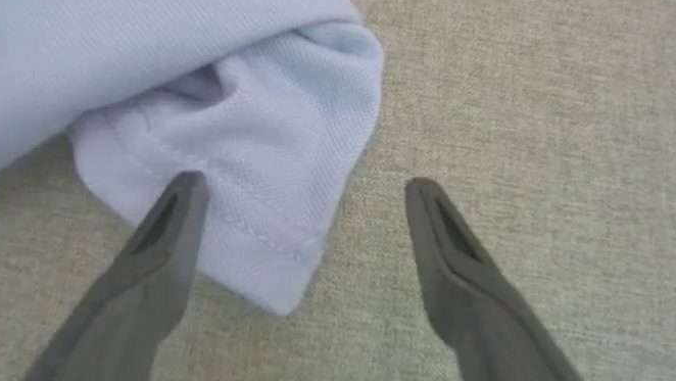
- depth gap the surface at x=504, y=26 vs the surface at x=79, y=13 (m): 0.048
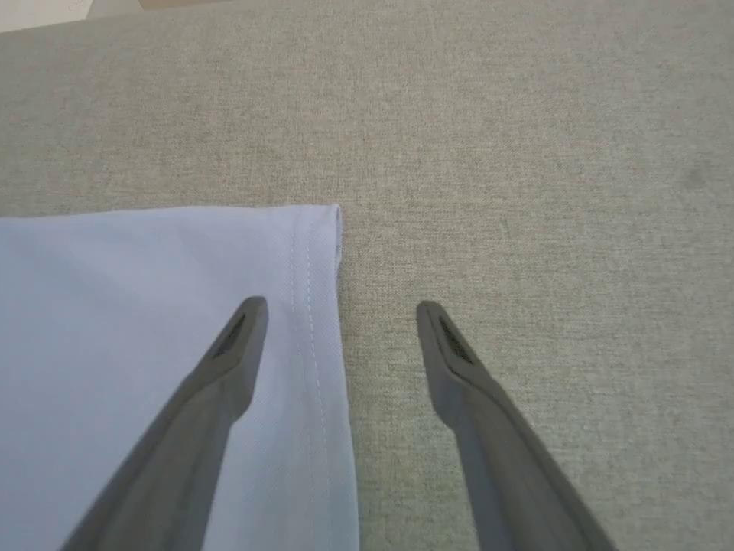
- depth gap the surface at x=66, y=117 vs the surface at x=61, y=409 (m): 0.051
